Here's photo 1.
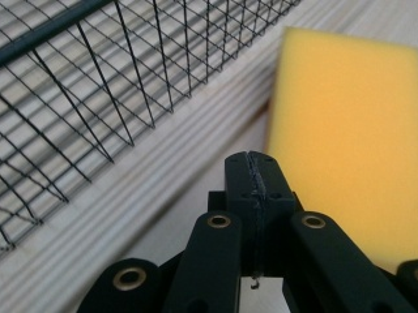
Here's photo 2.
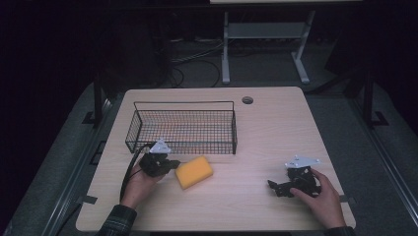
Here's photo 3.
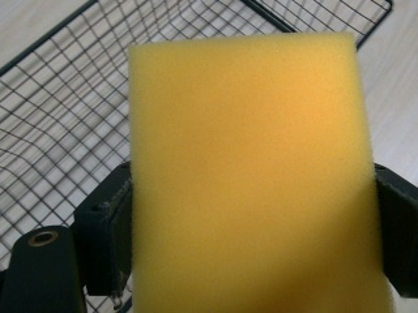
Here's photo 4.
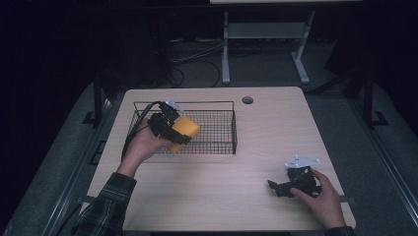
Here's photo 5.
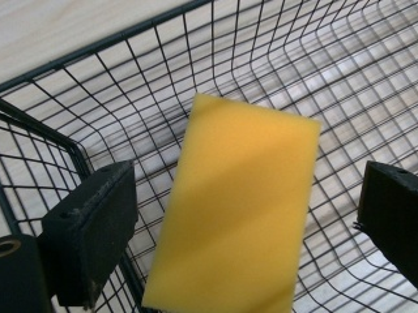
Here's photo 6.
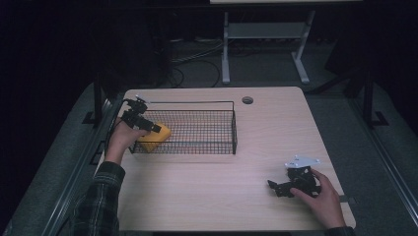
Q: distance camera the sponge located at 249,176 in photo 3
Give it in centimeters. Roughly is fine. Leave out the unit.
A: 7
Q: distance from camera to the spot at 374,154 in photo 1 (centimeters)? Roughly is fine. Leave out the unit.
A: 12
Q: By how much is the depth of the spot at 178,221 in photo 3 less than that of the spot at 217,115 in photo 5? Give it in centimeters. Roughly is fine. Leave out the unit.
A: 8
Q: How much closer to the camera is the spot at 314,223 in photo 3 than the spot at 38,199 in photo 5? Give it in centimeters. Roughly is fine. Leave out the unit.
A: 10
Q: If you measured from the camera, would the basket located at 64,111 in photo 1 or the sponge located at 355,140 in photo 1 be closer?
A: sponge
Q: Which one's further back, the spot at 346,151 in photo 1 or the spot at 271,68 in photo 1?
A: spot at 271,68 in photo 1
